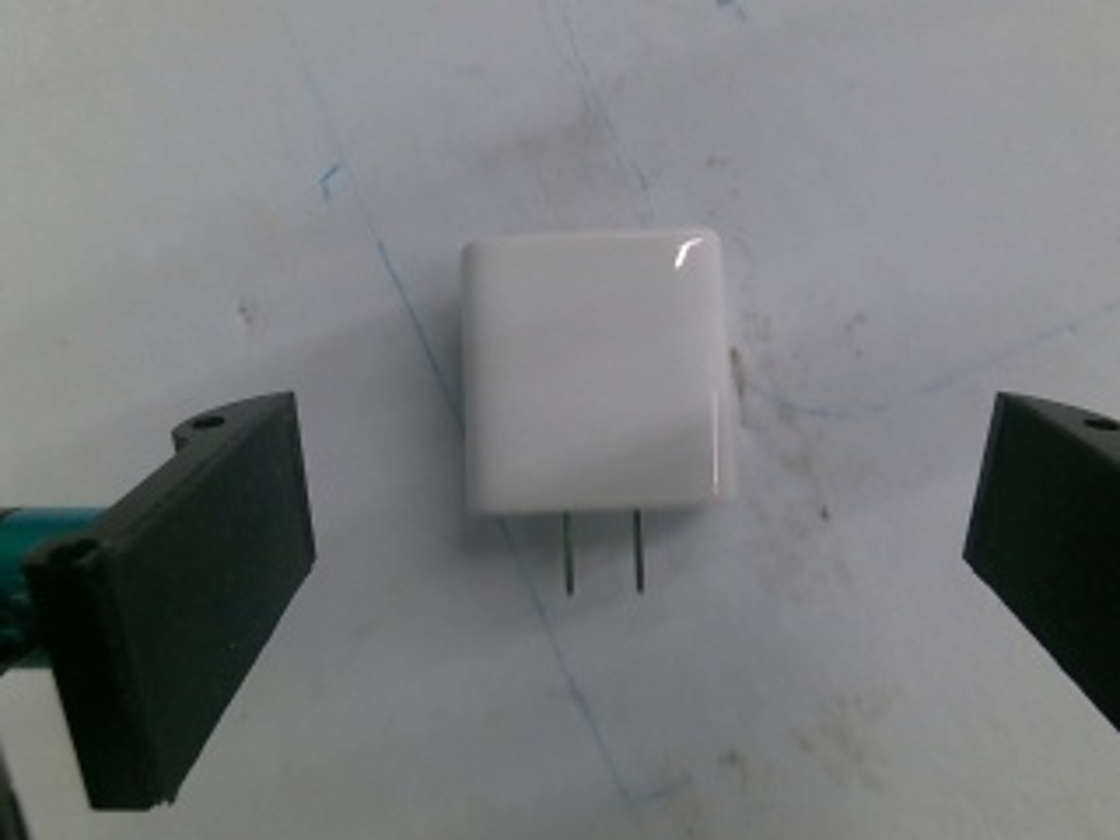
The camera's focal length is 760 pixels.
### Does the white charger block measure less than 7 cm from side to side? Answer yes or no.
Yes

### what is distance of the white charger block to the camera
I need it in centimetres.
13.1

